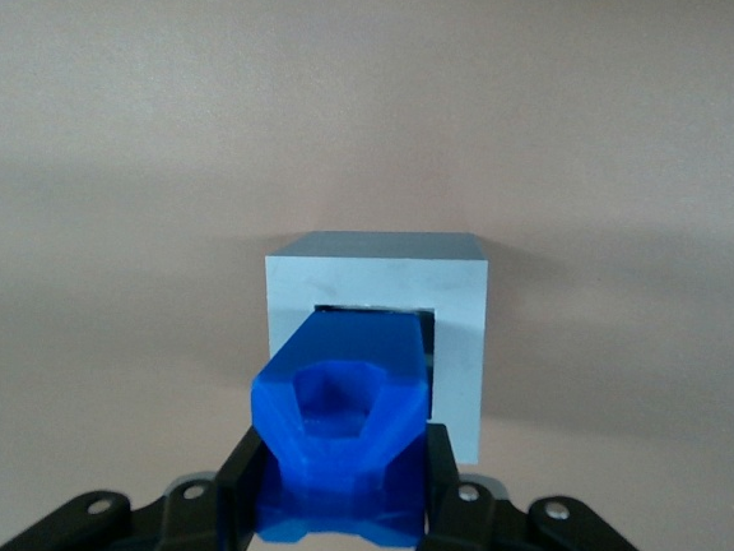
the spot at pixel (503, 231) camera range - 10.3 in
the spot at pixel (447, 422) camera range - 8.1 in
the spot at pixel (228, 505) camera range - 4.4 in
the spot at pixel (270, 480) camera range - 5.1 in
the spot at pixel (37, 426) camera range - 12.7 in
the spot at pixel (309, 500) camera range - 4.6 in
